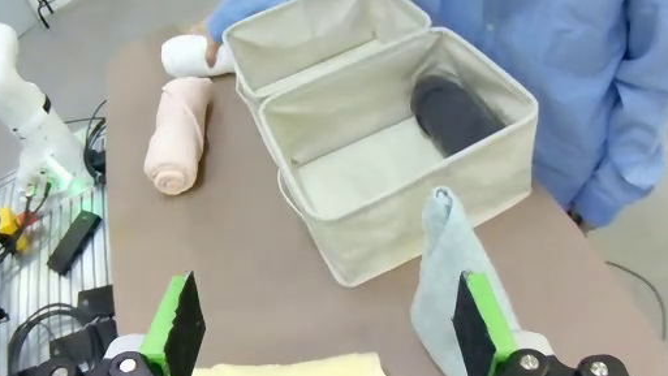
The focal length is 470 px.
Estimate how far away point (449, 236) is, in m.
0.359
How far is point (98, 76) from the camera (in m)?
2.770
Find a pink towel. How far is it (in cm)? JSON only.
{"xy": [177, 142], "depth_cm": 68.4}
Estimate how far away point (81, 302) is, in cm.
77.5
